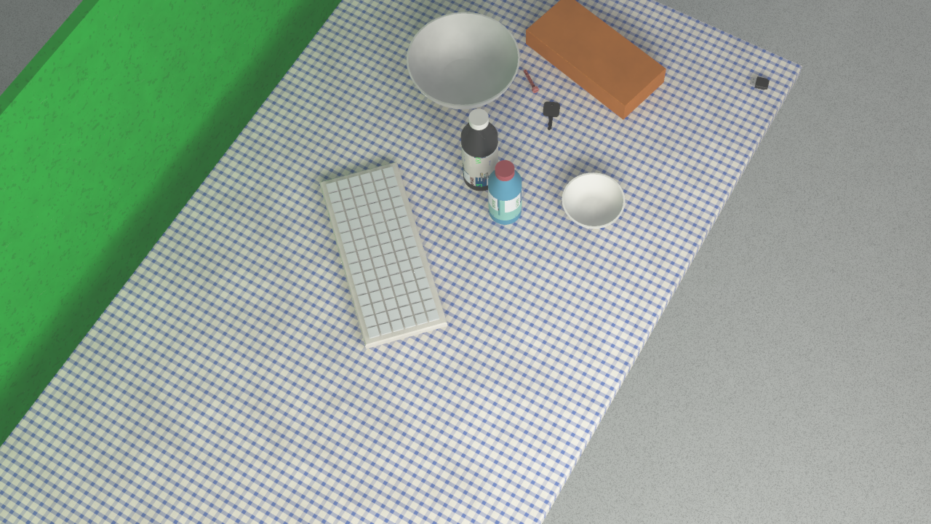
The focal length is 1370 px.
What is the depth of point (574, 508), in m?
2.634
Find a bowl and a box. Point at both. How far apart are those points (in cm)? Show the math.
Bowl: pixel (462, 60), depth ≈ 232.3 cm
Box: pixel (595, 57), depth ≈ 227.2 cm
Offset in the image plane ≈ 22.0 cm
Depth offset = 232.3 - 227.2 = 5.1 cm
Straight-line distance = √(offset in the image plane² + depth offset²) = √(22.0² + 5.1²) = 22.6 cm
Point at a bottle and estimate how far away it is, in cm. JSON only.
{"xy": [505, 193], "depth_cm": 209.9}
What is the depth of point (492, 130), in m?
2.099
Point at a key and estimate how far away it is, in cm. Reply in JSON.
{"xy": [550, 111], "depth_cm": 227.3}
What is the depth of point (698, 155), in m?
2.231
